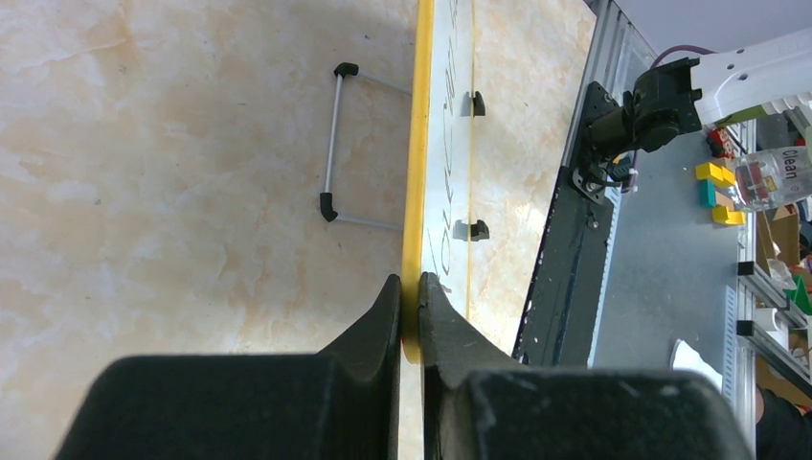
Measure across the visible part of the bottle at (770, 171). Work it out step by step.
Physical size ≈ 11.4 cm
Endpoints: (768, 150), (776, 207)
Size in pixels = √((776 − 768)² + (207 − 150)²) = 58 px
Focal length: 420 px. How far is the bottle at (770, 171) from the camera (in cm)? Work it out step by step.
Distance from the camera = focal length × physical size ÷ size in pixels = 420 × 11.4 ÷ 58 = 82.6 cm
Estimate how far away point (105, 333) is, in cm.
26.8
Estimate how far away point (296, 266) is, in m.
0.34
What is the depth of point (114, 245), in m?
0.28
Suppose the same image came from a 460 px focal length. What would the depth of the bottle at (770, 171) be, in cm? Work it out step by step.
Distance from the camera = focal length × physical size ÷ size in pixels = 460 × 11.4 ÷ 58 = 90.4 cm
